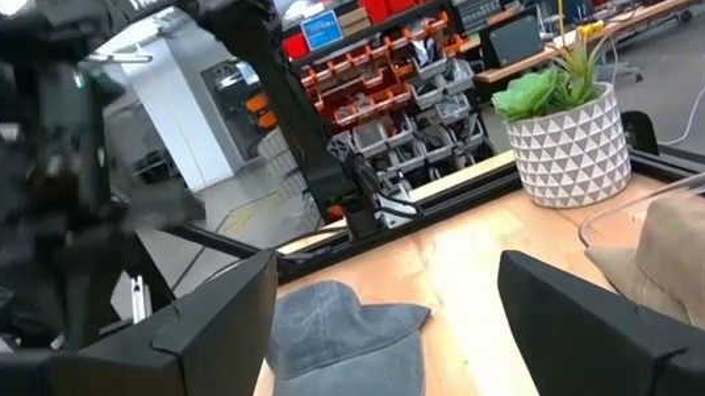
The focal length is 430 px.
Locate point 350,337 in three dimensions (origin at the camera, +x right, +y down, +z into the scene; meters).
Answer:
(-0.002, 0.132, 0.399)

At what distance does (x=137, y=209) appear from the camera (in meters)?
0.278

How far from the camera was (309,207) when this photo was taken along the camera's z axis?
2.949 m

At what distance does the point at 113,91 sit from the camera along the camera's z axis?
33.3cm

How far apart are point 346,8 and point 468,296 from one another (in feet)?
6.499

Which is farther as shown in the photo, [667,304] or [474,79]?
[474,79]

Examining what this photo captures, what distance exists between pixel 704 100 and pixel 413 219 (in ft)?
9.709

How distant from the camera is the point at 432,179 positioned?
2.203 metres

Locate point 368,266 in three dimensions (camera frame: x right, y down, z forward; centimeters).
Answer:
(2.3, 9.9, 61.3)

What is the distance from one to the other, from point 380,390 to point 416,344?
72 mm

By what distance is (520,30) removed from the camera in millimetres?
2115

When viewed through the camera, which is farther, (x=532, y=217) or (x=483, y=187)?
(x=483, y=187)

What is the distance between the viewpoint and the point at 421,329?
438 mm

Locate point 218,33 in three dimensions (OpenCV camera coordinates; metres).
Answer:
(-0.168, -0.206, 0.523)

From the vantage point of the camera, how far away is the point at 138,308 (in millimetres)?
634

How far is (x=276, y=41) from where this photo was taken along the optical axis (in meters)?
0.548

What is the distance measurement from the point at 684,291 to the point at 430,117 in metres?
2.065

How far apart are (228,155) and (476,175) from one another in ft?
15.021

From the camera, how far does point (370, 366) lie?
372 mm

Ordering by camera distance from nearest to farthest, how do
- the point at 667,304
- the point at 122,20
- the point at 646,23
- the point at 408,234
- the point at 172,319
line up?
the point at 172,319 → the point at 667,304 → the point at 122,20 → the point at 408,234 → the point at 646,23

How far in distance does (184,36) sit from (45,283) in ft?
16.718

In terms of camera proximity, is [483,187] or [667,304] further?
[483,187]

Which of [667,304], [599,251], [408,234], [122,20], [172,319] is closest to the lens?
[172,319]
